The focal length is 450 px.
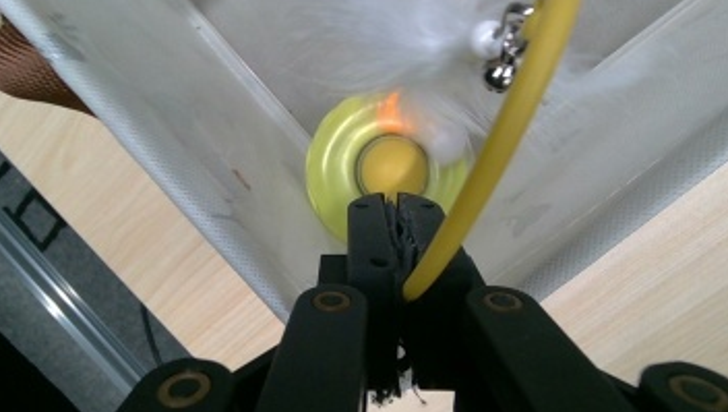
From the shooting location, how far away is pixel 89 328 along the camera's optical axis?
110.8 cm

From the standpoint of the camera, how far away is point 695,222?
30.1 cm

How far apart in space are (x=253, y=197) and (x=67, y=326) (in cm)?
122.2

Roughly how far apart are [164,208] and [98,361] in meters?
1.03

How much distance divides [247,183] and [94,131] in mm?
230

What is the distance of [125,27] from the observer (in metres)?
0.19

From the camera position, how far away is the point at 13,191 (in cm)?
106.1

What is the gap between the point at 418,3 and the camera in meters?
0.29

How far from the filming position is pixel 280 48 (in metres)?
0.30

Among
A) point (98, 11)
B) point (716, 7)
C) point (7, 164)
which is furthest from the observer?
point (7, 164)

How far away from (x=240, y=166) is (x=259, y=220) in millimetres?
34

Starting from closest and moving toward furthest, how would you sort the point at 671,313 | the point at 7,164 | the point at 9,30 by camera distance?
1. the point at 9,30
2. the point at 671,313
3. the point at 7,164

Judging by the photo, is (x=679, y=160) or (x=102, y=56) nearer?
(x=679, y=160)

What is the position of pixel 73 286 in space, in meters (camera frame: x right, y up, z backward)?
(-0.730, -0.202, -1.092)

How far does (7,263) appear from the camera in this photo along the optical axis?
1.10m

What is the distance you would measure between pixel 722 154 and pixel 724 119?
0.01 m

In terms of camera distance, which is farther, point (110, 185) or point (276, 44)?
point (110, 185)

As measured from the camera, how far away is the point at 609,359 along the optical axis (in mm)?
323

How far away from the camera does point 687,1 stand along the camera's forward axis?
0.28 meters

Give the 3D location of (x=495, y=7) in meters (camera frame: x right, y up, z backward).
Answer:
(0.083, 0.126, -0.285)

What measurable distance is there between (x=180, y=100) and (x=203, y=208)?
0.232 ft

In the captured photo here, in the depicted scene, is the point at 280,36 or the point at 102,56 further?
the point at 280,36

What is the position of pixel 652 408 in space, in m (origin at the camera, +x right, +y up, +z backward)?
(0.037, -0.026, -0.058)
